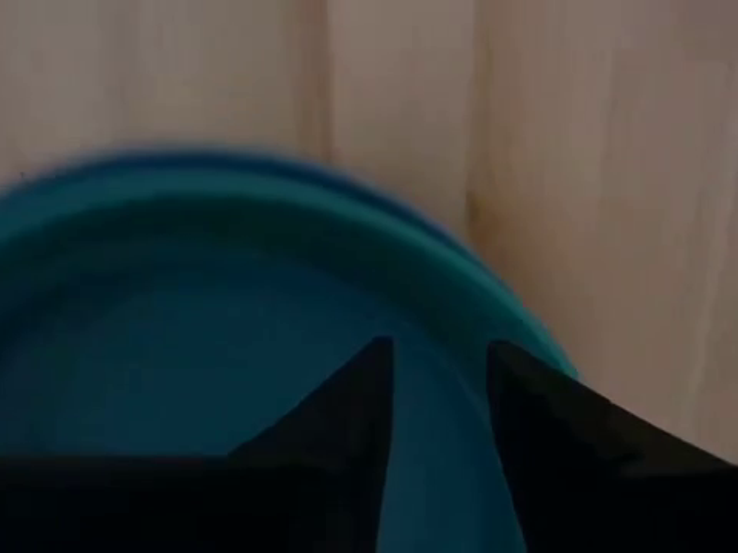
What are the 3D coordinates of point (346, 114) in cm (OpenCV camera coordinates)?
(-0.7, -5.5, 16.9)

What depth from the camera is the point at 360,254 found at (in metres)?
0.15

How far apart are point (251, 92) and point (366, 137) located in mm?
41

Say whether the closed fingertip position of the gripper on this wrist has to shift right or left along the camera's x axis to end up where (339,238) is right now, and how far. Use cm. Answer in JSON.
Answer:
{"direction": "left", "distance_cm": 2.7}

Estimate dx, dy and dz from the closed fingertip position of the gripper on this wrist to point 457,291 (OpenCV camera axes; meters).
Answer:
(0.008, -0.016, 0.037)

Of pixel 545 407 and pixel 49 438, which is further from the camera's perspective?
pixel 49 438

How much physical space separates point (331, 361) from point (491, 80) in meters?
0.11

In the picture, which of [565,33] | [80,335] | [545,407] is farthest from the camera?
[80,335]

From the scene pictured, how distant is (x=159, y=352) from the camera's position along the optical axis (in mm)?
184

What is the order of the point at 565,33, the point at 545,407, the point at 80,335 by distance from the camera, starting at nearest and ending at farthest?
the point at 545,407
the point at 565,33
the point at 80,335

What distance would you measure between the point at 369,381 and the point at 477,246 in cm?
10.6

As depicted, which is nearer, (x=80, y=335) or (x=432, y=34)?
(x=432, y=34)

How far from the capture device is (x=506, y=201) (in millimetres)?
173

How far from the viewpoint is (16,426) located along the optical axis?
0.19 meters

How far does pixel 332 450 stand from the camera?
2.37 inches

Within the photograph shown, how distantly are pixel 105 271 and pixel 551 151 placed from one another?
15.8 cm

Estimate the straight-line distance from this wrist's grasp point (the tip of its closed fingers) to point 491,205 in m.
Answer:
0.08

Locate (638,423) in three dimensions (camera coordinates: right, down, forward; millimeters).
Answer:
(38, 21, 67)

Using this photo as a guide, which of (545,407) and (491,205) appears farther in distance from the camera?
(491,205)

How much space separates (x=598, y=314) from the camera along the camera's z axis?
0.588ft

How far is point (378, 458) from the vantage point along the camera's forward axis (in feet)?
0.27

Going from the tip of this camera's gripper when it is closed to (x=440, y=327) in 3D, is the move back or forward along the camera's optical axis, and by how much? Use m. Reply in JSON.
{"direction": "forward", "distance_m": 0.055}

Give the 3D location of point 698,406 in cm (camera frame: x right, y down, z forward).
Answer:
(13.0, 5.1, 18.5)

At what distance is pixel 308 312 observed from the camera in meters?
0.18

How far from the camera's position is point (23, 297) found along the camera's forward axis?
177 millimetres

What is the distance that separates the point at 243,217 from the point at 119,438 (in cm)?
10.4

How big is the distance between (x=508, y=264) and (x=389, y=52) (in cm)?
8.3
